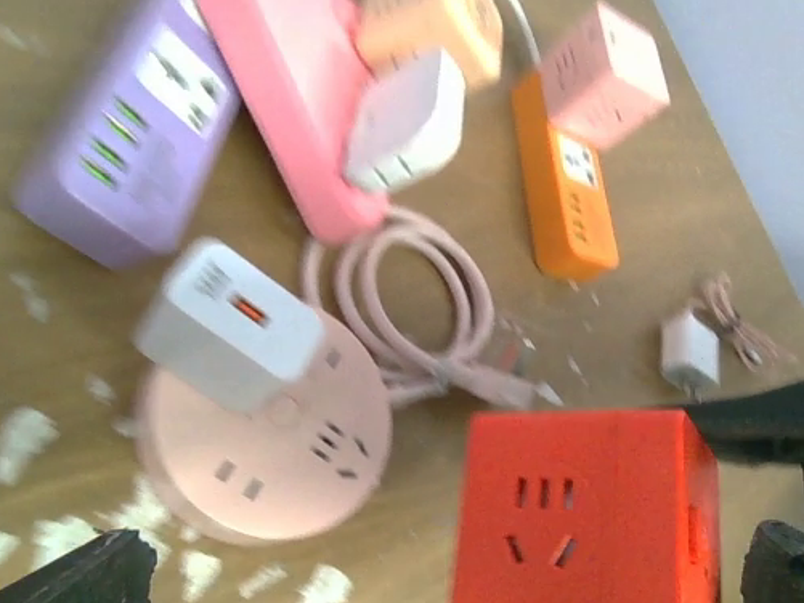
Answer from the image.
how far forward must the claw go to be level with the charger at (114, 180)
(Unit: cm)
Looks like 16.5 centimeters.
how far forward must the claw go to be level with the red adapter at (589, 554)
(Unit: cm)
Looks like 4.2 centimeters.
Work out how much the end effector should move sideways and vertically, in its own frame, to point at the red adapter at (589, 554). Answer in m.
Move the gripper 0.034 meters right and 0.038 meters down.
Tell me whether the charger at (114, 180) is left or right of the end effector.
I'm going with left.
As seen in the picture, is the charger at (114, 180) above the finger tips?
Yes.
